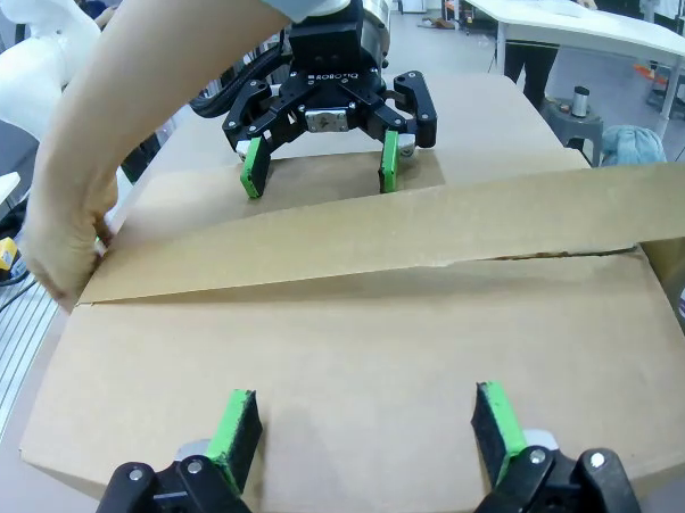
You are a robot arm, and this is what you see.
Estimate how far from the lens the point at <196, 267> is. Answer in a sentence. The point at <196, 267> has a depth from the camera of 21.7 cm.
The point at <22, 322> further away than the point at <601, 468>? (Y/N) Y
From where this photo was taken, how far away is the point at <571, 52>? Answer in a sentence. Measured from the camera, the point at <571, 52> is 332.9 cm away.
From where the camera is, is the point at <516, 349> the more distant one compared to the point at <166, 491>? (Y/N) Y
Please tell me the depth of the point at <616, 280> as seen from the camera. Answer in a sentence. In camera coordinates, the point at <616, 280> has a depth of 17.9 cm.
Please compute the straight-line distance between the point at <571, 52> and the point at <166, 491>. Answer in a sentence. Measured point to point, the point at <571, 52> and the point at <166, 491> are 452.9 cm apart.
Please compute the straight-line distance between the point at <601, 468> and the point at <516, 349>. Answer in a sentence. The direct distance between the point at <601, 468> and the point at <516, 349> works out to 9.1 cm.
